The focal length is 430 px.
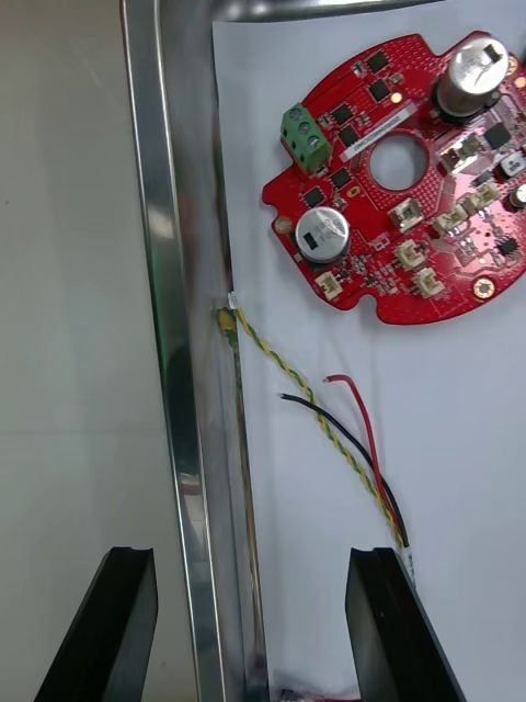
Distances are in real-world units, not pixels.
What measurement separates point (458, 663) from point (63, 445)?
0.646 ft

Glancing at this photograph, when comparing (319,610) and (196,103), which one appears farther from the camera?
(319,610)

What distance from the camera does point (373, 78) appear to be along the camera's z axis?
0.14 metres

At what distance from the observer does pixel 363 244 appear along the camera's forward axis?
142mm

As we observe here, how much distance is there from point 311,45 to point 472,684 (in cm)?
26.6

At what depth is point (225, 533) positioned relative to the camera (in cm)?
16.1

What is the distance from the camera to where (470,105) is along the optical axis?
4.99 inches

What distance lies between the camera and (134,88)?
0.12 m

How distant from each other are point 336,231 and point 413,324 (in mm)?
42

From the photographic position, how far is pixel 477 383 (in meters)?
0.16

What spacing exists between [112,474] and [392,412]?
0.384ft

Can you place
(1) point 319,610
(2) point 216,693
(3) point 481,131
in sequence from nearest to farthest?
(3) point 481,131
(2) point 216,693
(1) point 319,610

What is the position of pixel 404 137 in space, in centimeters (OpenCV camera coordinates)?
(4.9, -6.9, 13.9)

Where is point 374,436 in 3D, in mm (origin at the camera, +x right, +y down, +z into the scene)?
(47, 33, 167)

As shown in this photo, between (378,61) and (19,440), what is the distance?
19.4cm

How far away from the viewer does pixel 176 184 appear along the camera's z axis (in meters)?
0.12

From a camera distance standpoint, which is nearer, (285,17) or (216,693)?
(285,17)

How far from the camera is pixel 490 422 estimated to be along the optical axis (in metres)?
0.16

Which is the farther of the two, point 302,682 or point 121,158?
point 302,682

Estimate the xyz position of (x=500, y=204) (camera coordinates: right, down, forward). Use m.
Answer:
(0.077, -0.046, 0.134)

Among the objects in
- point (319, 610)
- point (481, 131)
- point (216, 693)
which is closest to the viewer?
point (481, 131)

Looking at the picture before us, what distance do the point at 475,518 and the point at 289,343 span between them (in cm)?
10.4

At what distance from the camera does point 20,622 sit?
0.20 meters
